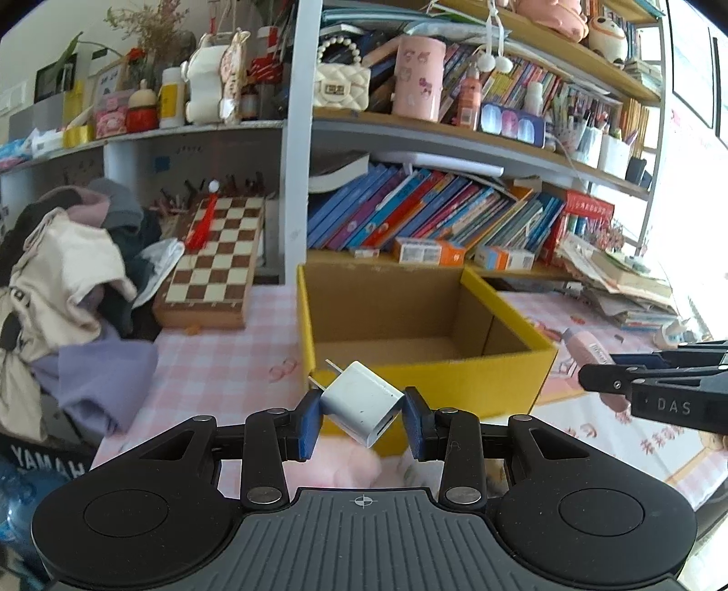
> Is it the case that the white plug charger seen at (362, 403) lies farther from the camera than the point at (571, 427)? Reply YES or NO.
NO.
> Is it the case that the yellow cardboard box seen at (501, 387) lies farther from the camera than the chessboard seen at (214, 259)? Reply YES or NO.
NO.
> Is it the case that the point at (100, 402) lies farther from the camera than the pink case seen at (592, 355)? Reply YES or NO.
YES.
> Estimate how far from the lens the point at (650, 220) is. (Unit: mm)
Looks like 689 millimetres.
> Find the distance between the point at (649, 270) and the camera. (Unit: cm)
It's about 60.9 centimetres away.
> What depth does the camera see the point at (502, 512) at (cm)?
Roughly 5.2 centimetres.
